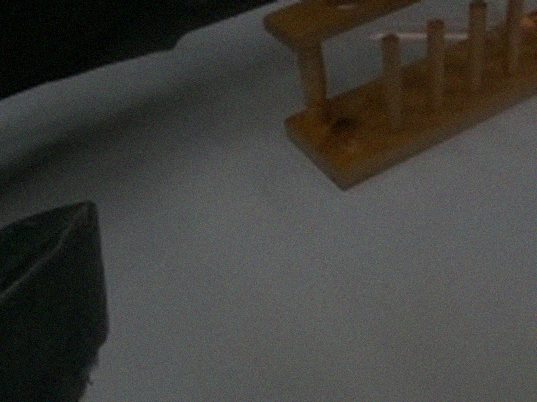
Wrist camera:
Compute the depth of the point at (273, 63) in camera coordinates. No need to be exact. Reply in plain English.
471 millimetres from the camera.

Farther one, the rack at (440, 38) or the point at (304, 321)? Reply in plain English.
It's the rack at (440, 38).

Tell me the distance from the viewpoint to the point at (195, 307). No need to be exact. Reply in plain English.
Close to 302 millimetres.

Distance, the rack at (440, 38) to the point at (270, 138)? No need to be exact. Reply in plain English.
approx 126 millimetres

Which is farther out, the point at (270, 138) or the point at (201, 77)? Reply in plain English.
I'd go with the point at (201, 77).

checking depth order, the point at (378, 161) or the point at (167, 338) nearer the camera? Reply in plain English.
The closer one is the point at (167, 338).

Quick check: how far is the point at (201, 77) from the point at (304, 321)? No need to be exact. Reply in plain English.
Straight line: 255 millimetres.

